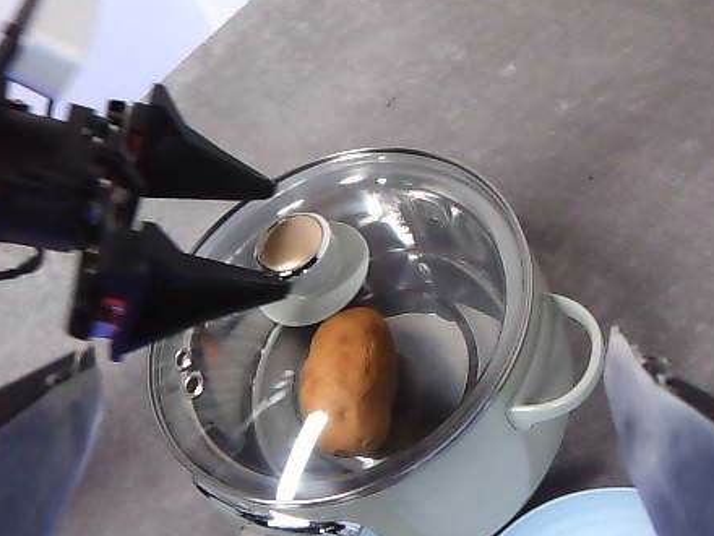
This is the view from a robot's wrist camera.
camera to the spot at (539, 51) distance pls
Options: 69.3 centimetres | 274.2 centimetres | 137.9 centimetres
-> 69.3 centimetres
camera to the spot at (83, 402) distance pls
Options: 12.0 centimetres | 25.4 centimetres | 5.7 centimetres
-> 12.0 centimetres
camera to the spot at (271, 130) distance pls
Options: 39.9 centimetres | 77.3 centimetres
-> 77.3 centimetres
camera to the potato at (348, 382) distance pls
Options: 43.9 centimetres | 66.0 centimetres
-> 43.9 centimetres
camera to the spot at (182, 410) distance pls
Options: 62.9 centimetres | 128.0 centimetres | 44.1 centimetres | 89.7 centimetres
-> 44.1 centimetres
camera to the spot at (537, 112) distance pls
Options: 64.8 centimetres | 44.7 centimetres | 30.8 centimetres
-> 64.8 centimetres
